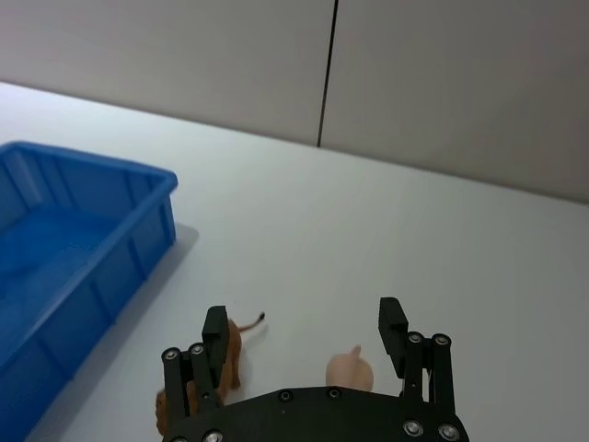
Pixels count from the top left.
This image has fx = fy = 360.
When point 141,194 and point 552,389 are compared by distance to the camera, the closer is point 552,389.
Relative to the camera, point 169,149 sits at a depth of 49.6 centimeters.
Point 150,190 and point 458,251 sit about 31.3 centimeters from each other.
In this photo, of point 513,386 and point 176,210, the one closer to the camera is point 513,386.
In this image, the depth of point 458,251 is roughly 37.5 centimeters.
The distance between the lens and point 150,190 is 33.4 centimeters.
